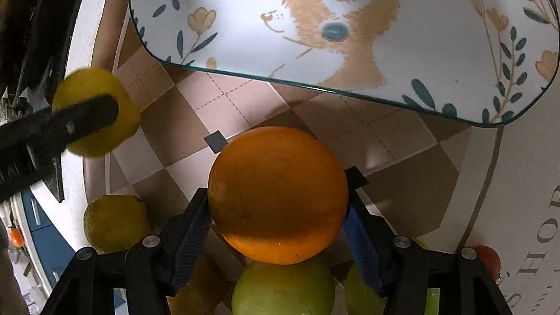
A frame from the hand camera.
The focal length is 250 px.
To make the orange at <278, 186> as far from the camera as the yellow fruit at <115, 220>, which way would the orange at <278, 186> need to move, toward the camera or away from the camera?
A. away from the camera B. toward the camera
A. away from the camera
Moving the yellow fruit at <115, 220> away from the photo's centre by pulling: which side is the puller on, left or right?
A. left B. right
A. left
To touch the yellow fruit at <115, 220>, would the camera have to travel farther than the orange at <278, 186> is from it?
A. yes B. no
A. yes
If a wiper moved leftward across the whole photo, which would it pass later, the orange at <278, 186> or the yellow fruit at <115, 220>?
A. the yellow fruit B. the orange
A. the yellow fruit
